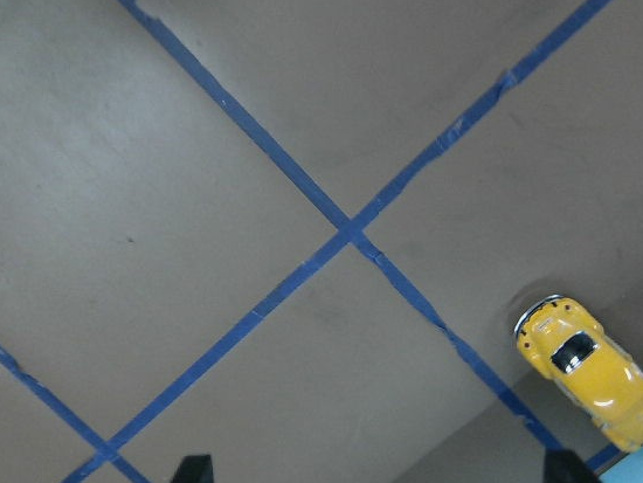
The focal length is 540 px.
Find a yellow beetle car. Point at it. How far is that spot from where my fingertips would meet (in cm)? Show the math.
Where the fingertips would meet: at (374, 464), depth ≈ 16.0 cm
Yellow beetle car: at (567, 345), depth ≈ 33.2 cm
Forward = object depth - fingertip depth = 33.2 - 16.0 = 17.2 cm
Right of the fingertips ≈ 13.1 cm
Down from the fingertips ≈ -1.1 cm
Distance = √(forward² + right² + down²) = √(17.2² + 13.1² + (-1.1)²) = 21.6 cm
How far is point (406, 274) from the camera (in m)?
0.356
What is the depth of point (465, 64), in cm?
32.4
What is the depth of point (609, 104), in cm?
32.5
